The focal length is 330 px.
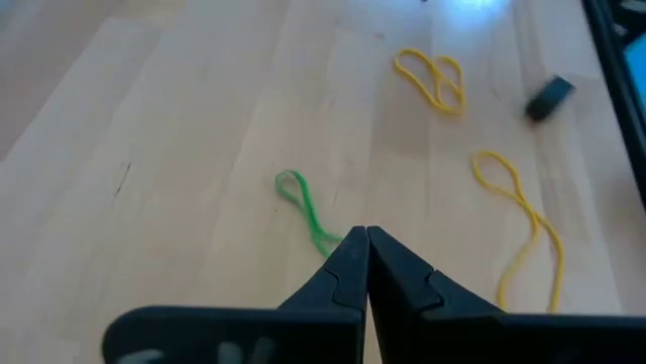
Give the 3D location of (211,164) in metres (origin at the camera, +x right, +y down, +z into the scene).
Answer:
(-0.080, -0.015, 0.227)

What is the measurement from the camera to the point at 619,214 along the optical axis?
0.260 metres

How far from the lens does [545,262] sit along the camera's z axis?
23.2 cm

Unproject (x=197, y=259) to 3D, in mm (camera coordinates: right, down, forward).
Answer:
(-78, 45, 198)

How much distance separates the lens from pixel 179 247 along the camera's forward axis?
0.654 ft

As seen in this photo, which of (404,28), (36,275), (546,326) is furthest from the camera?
(404,28)

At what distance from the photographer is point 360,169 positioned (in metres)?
0.243

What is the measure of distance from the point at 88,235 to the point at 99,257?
0.054 ft

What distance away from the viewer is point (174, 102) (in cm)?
24.5

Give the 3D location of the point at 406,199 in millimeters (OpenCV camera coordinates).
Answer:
(58, 10, 237)

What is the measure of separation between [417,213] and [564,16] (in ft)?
1.086

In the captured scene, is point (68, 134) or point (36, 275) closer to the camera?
point (36, 275)

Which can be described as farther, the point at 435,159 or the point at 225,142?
the point at 435,159

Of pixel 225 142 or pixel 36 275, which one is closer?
pixel 36 275

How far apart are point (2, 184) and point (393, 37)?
0.321 m

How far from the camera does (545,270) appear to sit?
0.229 metres

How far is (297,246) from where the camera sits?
21.0cm

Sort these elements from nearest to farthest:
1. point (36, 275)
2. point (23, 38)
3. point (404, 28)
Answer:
point (36, 275) < point (23, 38) < point (404, 28)

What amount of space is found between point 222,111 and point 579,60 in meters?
0.368

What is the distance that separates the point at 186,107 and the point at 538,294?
284mm

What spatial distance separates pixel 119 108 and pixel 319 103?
0.148 metres

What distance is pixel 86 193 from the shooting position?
20.6 cm

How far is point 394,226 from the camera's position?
0.226 meters
